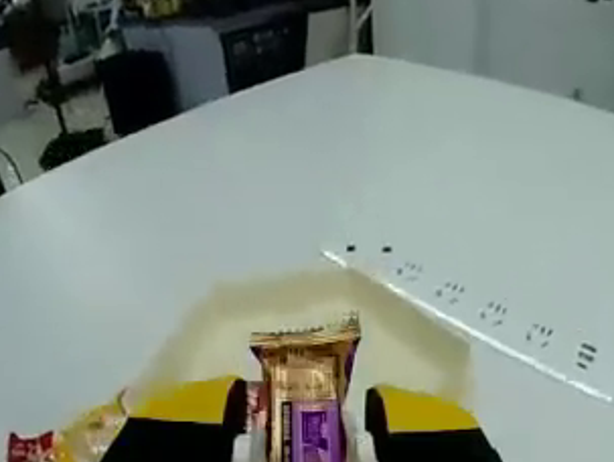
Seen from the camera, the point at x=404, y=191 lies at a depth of forty-eight centimetres.
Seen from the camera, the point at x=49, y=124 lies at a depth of three hundred twenty-two centimetres.
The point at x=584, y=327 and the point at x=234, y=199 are thirty-nine centimetres apart.
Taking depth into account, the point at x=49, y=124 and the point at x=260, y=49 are two hundred thirty-one centimetres apart.
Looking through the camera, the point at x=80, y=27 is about three hundred ninety-seven centimetres away.
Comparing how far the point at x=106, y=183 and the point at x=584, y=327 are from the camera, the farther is the point at x=106, y=183.
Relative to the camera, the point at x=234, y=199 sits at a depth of forty-nine centimetres.
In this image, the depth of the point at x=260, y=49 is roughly two hundred thirteen centimetres.
